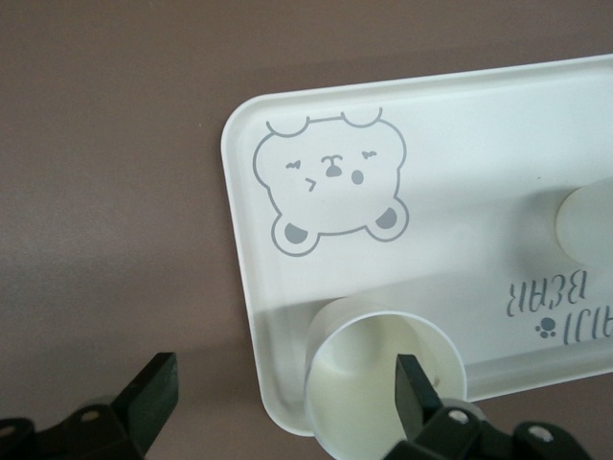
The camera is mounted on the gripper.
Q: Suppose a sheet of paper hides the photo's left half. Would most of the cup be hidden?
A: no
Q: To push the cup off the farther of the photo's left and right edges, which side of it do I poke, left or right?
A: right
